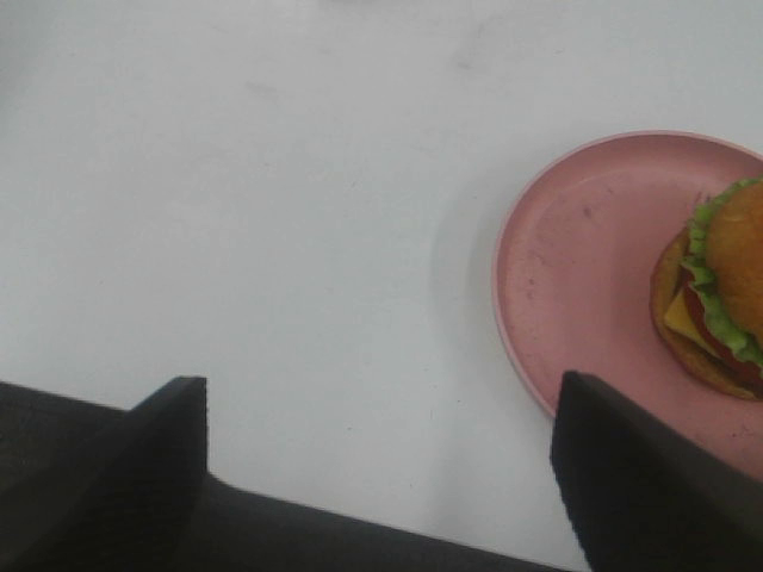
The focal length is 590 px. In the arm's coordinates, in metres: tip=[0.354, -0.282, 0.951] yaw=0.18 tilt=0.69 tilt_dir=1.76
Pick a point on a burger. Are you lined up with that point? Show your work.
Burger: pixel (706, 300)
Where the gripper would land if lowered straight down: (374, 449)
Gap right in the picture ~ 0.156 m
Gap up in the picture ~ 0.065 m
Picture right, in the arm's axes = (cos(yaw), sin(yaw)) = (cos(0.18), sin(0.18)) = (0.984, 0.179)
Picture up, in the arm's axes = (-sin(yaw), cos(yaw)) = (-0.179, 0.984)
Move = gap right * picture right + gap up * picture up = 0.156 * (0.984, 0.179) + 0.065 * (-0.179, 0.984) = (0.142, 0.092) m
New position = tip + move = (0.354, -0.282) + (0.142, 0.092) = (0.496, -0.190) m
Length of the move = sqrt(0.142**2 + 0.092**2) = 0.169 m
Lined up (within 0.02 m)? 0.169 >= 0.02, so no
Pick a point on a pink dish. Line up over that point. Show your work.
Pink dish: pixel (589, 227)
Where the gripper would land if lowered straight down: (374, 449)
Gap right in the picture ~ 0.131 m
Gap up in the picture ~ 0.129 m
Picture right, in the arm's axes = (cos(yaw), sin(yaw)) = (cos(0.18), sin(0.18)) = (0.984, 0.179)
Picture up, in the arm's axes = (-sin(yaw), cos(yaw)) = (-0.179, 0.984)
Move = gap right * picture right + gap up * picture up = 0.131 * (0.984, 0.179) + 0.129 * (-0.179, 0.984) = (0.106, 0.150) m
New position = tip + move = (0.354, -0.282) + (0.106, 0.150) = (0.460, -0.132) m
Length of the move = sqrt(0.106**2 + 0.150**2) = 0.184 m
Already lined up (within 0.02 m)? 0.184 >= 0.02, so no
